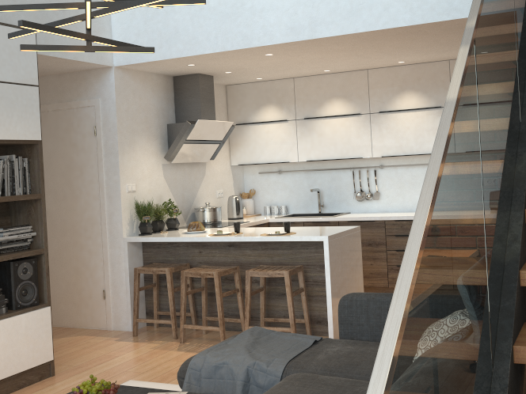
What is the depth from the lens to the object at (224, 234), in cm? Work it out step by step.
Opposite edges: (208, 235), (240, 234)
Physical size across the line of sight: about 27.9 cm
Size in pixels = sqrt((240 - 208)^2 + (235 - 234)^2) = 32 px
Focal length: about 700 px
Depth = focal length * physical size / size in pixels = 700 * 27.9 / 32 = 610.3 cm
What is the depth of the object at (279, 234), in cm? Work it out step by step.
Opposite edges: (260, 235), (294, 234)
Physical size across the line of sight: about 28.0 cm
Size in pixels = sqrt((294 - 260)^2 + (235 - 234)^2) = 34 px
Depth = focal length * physical size / size in pixels = 700 * 28.0 / 34 = 576.5 cm
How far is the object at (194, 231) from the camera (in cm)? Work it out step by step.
Opposite edges: (182, 232), (207, 231)
Physical size across the line of sight: about 23.2 cm
Size in pixels = sqrt((207 - 182)^2 + (232 - 231)^2) = 25 px
Depth = focal length * physical size / size in pixels = 700 * 23.2 / 25 = 649.6 cm
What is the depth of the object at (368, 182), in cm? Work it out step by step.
Opposite edges: (366, 168), (366, 199)
Physical size across the line of sight: about 34.6 cm
Size in pixels = 199 - 168 = 31 px
Depth = focal length * physical size / size in pixels = 700 * 34.6 / 31 = 781.3 cm
